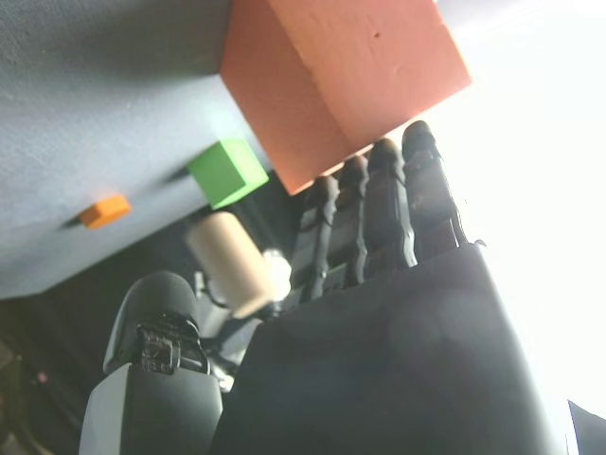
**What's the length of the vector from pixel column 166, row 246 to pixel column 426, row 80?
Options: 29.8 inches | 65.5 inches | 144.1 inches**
29.8 inches

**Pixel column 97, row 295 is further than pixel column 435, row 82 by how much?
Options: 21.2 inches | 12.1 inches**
21.2 inches

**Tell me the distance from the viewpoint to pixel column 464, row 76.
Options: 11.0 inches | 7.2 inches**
7.2 inches

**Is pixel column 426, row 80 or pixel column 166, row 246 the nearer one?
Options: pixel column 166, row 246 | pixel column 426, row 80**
pixel column 426, row 80

